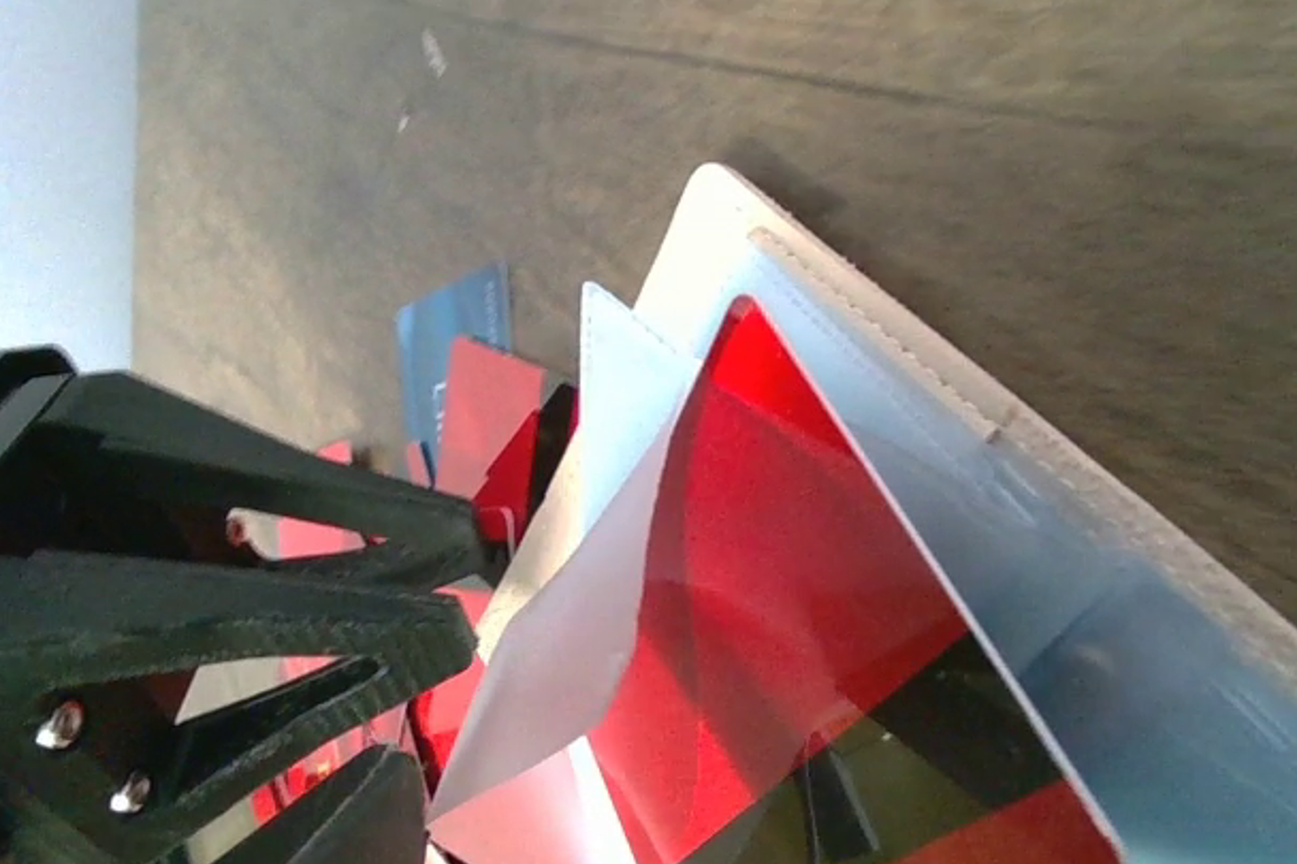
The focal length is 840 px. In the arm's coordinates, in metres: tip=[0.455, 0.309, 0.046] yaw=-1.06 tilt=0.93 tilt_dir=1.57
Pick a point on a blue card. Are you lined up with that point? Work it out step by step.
Blue card: at (468, 308)
Spot straight below the gripper: (810, 743)
Gap right in the picture ≈ -0.092 m
Gap up in the picture ≈ 0.072 m
Picture right, in the arm's axes = (cos(yaw), sin(yaw)) = (cos(-1.06), sin(-1.06)) = (0.489, -0.872)
Picture up, in the arm's axes = (-sin(yaw), cos(yaw)) = (0.872, 0.489)
Move = gap right · picture right + gap up · picture up = -0.092 · (0.489, -0.872) + 0.072 · (0.872, 0.489) = (0.018, 0.115) m
Target = tip + move = (0.455, 0.309) + (0.018, 0.115) = (0.473, 0.424) m
Length of the move = √(0.018² + 0.115²) = 0.116 m
Lined up (within 0.02 m)? 0.116 ≥ 0.02, so no
